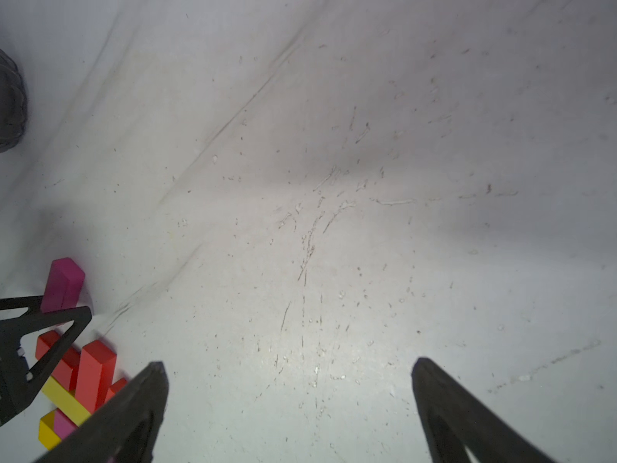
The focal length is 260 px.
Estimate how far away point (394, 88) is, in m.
0.143
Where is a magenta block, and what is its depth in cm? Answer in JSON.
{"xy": [66, 275], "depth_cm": 25.0}
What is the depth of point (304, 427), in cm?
18.7
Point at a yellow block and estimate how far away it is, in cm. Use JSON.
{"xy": [61, 397], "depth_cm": 27.4}
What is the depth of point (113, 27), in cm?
21.1
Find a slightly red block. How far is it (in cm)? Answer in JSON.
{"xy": [97, 364], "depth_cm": 24.3}
